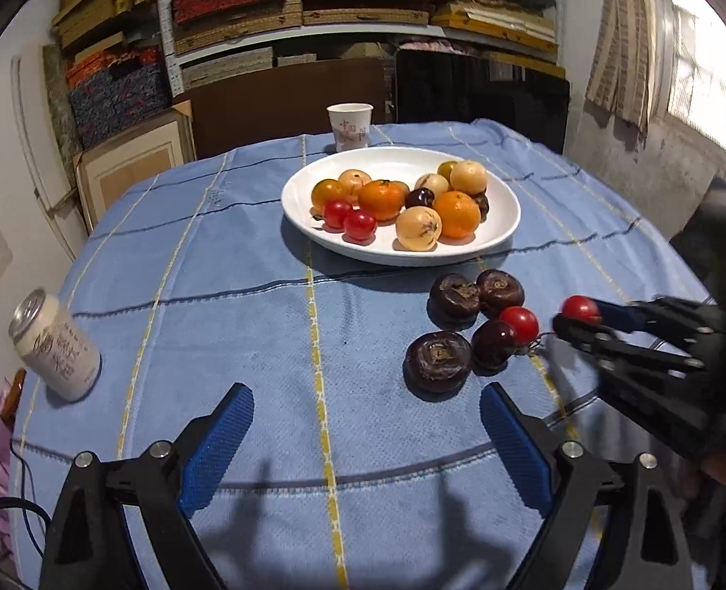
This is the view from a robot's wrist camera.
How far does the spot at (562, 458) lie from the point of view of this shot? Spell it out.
six centimetres
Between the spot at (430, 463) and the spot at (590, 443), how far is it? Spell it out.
eleven centimetres
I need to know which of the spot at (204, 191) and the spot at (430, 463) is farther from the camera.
the spot at (204, 191)
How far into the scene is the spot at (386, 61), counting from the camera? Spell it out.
one hundred one centimetres
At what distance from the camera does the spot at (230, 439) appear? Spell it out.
nine centimetres
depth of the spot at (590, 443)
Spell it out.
fourteen centimetres
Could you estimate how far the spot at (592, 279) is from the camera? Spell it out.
twenty-five centimetres
